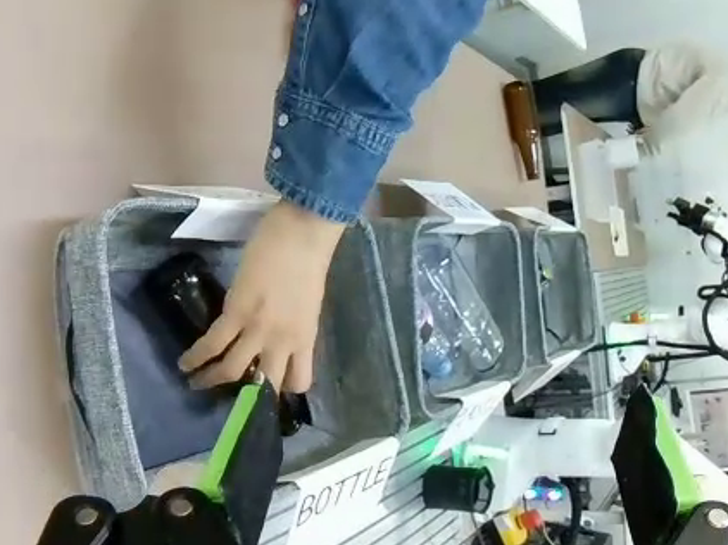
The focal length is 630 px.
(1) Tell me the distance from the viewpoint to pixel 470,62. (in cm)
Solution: 104.2 cm
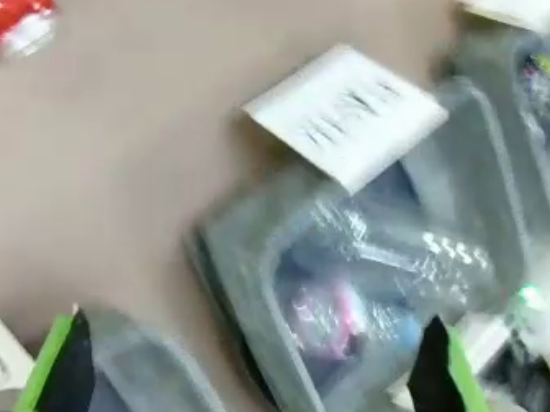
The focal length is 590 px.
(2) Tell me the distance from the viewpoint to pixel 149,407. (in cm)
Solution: 40.5 cm
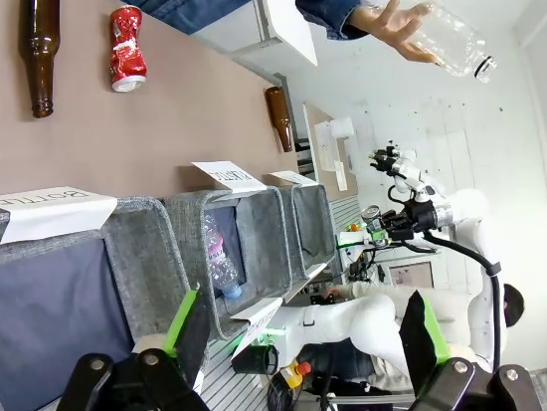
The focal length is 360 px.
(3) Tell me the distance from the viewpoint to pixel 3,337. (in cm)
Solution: 27.8 cm
